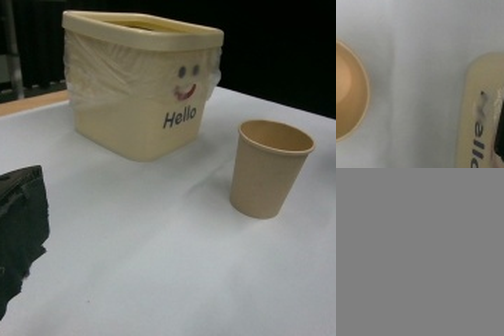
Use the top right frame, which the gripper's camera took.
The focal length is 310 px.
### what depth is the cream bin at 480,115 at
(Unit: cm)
27.1cm

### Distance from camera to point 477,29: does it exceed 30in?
no

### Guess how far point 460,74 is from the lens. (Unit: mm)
313mm

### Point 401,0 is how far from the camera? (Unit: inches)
11.4in

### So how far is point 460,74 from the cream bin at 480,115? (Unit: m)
0.056m

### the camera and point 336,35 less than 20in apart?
yes

